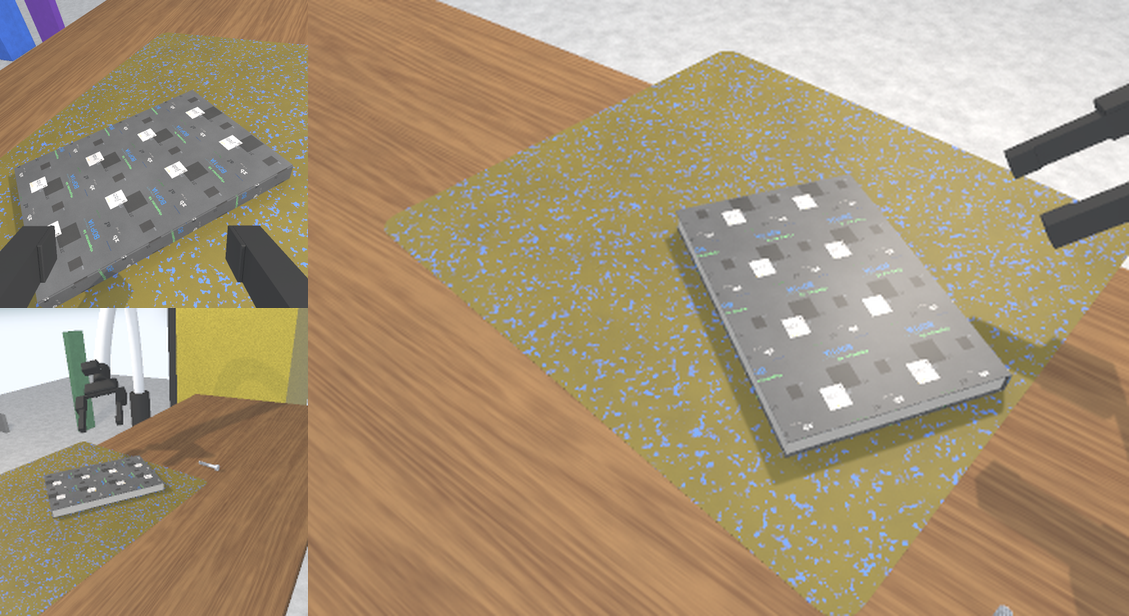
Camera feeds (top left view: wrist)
Question: Measured only along the gripper's pointing direction, how far away from the fingertips is the book @ (141, 189)?
Answer: Looks like 12.4 cm.

